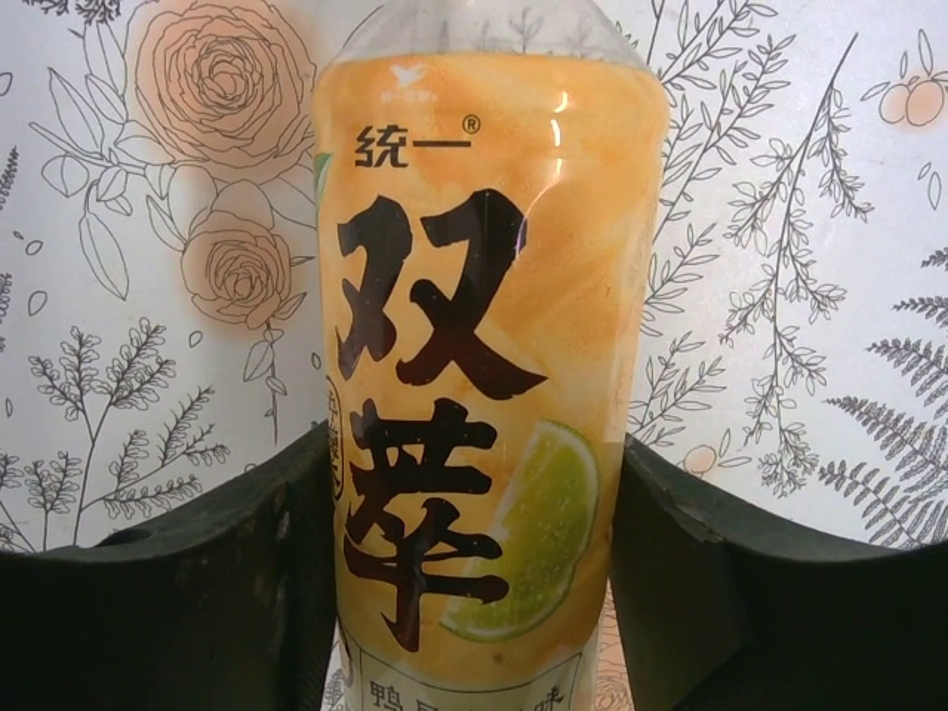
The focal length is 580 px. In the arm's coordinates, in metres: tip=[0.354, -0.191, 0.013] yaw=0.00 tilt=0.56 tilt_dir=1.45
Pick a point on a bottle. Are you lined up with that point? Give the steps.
Bottle: at (492, 129)
Spot straight below the gripper: (473, 429)
Gap right in the image ≈ -0.001 m
Gap up in the image ≈ 0.069 m
Image right, in the arm's axes = (cos(yaw), sin(yaw)) = (cos(0.00), sin(0.00)) = (1.000, 0.000)
Image up, in the arm's axes = (-sin(yaw), cos(yaw)) = (0.000, 1.000)
Move = gap right * image right + gap up * image up = -0.001 * (1.000, 0.000) + 0.069 * (0.000, 1.000) = (-0.001, 0.069) m
Goal = tip + move = (0.354, -0.191) + (-0.001, 0.069) = (0.353, -0.122) m
Distance to move = sqrt((-0.001)^2 + 0.069^2) = 0.069 m
Lined up (within 0.02 m)? 0.069 >= 0.02, so no
